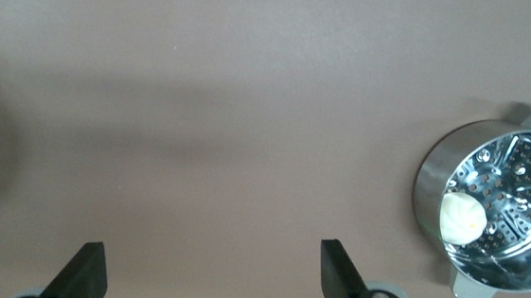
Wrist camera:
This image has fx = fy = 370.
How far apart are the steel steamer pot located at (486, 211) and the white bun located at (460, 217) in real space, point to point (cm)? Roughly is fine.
Approximately 8 cm.
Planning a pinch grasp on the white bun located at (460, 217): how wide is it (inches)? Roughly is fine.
Probably around 3 in.
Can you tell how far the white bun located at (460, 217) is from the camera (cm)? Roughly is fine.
I'd say 54 cm.
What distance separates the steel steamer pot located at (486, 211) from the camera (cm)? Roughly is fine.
It's roughly 58 cm from the lens.
